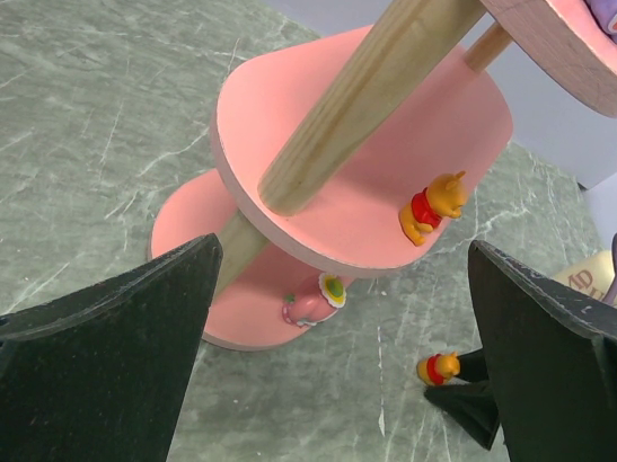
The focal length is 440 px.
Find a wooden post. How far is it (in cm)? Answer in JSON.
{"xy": [434, 10], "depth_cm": 15.6}
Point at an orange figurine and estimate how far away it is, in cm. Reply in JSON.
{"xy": [442, 200], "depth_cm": 27.5}
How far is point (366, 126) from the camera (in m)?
0.196
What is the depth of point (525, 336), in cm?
9.5
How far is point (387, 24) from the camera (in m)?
0.168
